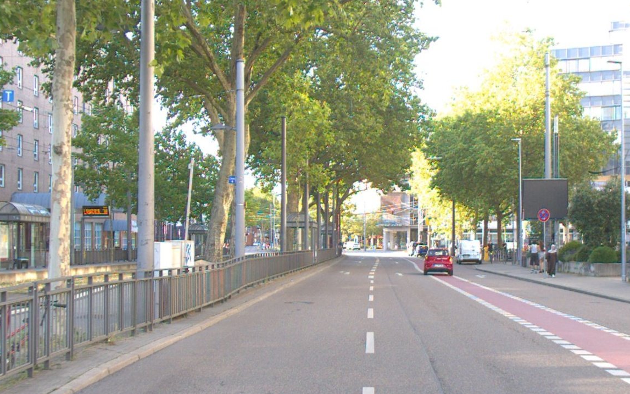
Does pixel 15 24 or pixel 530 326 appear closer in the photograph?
pixel 15 24

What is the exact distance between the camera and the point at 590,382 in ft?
32.1

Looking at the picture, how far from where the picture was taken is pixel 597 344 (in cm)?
1375

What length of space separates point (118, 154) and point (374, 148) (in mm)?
17197

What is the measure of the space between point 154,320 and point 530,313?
9402 mm

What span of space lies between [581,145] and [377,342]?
69.0 m

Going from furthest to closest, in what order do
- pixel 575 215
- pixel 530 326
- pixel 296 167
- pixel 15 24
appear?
pixel 296 167 → pixel 575 215 → pixel 530 326 → pixel 15 24

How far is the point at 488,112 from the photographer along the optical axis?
255 feet

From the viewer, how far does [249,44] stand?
38928mm

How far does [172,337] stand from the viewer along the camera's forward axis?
13.5 metres

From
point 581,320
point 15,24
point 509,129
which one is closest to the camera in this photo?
point 15,24

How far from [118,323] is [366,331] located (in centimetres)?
465

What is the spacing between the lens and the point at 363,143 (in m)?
56.9

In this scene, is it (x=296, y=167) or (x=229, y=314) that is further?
(x=296, y=167)

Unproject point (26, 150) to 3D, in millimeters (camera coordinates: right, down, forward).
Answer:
(-25192, -3824, 78513)

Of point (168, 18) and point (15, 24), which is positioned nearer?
point (15, 24)

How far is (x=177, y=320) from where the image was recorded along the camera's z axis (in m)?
17.1

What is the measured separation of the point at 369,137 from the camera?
56195 millimetres

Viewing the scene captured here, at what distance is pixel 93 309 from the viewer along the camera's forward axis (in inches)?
456

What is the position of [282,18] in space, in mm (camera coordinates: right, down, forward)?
(-474, -2478, 13052)

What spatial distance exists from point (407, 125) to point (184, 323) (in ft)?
149

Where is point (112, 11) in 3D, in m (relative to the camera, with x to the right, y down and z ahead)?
(-2.76, -2.41, 12.31)

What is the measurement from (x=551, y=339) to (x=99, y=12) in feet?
27.6
